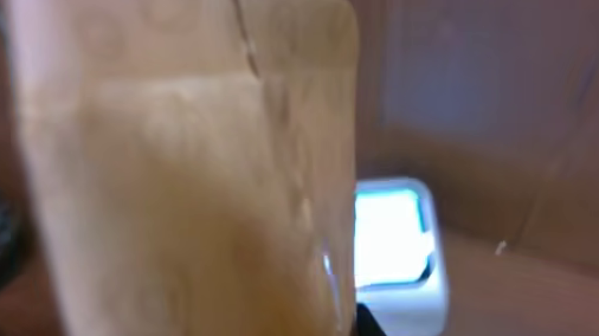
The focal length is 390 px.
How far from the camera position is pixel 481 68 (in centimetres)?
28.9

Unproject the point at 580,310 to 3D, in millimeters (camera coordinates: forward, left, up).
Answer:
(319, -244, -124)

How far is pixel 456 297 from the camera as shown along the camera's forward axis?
346mm

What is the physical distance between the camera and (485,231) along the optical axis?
1.272 ft

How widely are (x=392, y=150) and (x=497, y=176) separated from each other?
10.2cm

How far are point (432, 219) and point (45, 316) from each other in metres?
0.407

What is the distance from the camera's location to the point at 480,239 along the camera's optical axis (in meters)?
0.384

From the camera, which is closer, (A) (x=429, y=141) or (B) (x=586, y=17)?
(B) (x=586, y=17)

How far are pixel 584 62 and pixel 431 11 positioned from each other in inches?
4.21

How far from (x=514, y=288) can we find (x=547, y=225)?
0.070 m

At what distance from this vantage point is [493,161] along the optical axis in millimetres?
341

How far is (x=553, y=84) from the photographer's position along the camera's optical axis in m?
0.270

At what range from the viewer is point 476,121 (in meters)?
0.322

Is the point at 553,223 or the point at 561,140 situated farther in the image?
the point at 553,223

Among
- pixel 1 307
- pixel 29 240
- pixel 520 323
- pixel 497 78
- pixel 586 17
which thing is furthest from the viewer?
pixel 29 240

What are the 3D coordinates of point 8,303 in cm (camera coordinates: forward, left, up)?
(42.4, 32.1, -15.0)

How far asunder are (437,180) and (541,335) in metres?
0.164

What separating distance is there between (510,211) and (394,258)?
14.4 centimetres

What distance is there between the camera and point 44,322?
0.400m

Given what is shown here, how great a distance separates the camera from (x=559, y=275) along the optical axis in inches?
13.54

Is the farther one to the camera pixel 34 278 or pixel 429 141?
pixel 34 278

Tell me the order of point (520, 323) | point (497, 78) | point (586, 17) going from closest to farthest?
point (586, 17) → point (497, 78) → point (520, 323)

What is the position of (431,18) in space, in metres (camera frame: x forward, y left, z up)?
(0.283, -0.097, 0.110)
